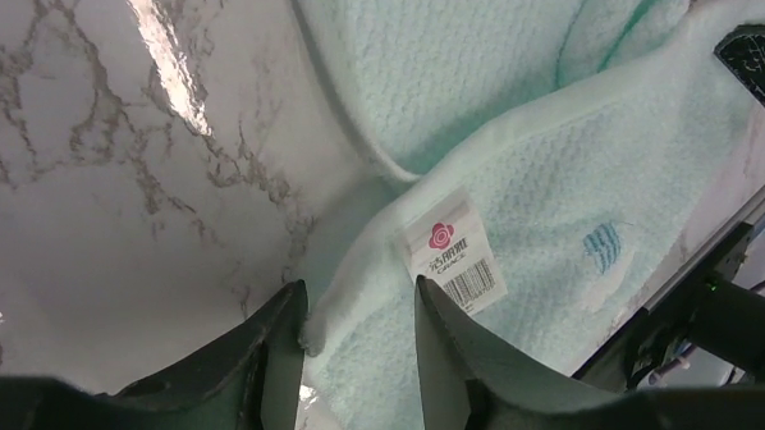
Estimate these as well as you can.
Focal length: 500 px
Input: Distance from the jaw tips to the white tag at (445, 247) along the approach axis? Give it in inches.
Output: 0.6 inches
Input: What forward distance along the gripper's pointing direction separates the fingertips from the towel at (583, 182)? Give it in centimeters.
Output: 4.7 centimeters
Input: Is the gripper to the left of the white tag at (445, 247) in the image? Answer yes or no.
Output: yes
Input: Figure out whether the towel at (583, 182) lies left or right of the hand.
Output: right
